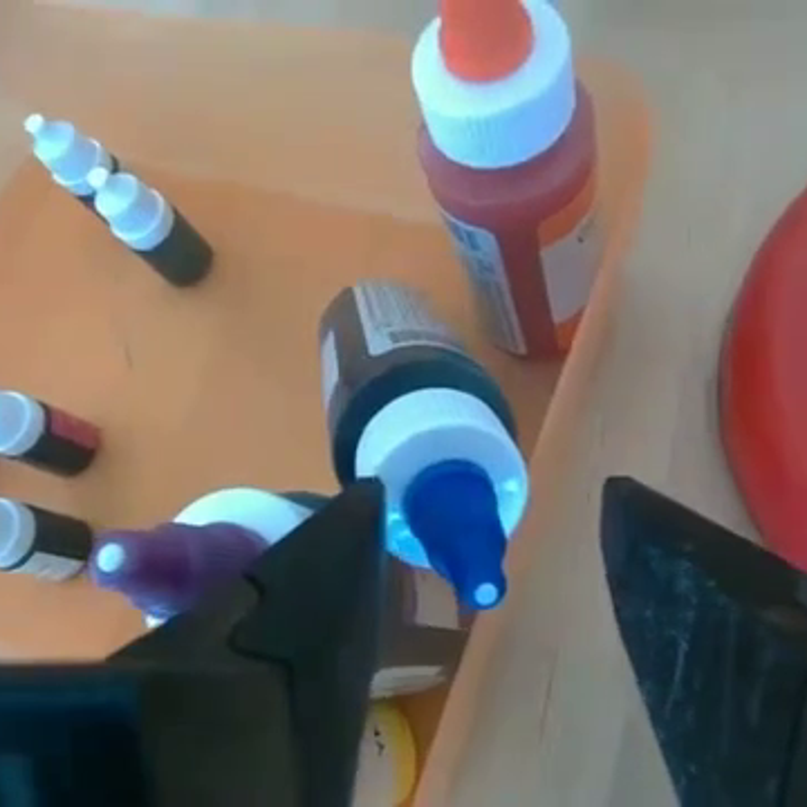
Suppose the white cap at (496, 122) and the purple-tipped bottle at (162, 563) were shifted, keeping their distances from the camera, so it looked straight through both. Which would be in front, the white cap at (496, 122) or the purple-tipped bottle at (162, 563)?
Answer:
The purple-tipped bottle
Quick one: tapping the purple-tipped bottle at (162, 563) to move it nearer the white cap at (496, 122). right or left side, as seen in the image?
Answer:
Left
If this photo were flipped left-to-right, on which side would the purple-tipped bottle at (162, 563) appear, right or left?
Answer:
Right
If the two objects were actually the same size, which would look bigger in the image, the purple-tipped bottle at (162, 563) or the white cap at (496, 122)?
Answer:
The purple-tipped bottle
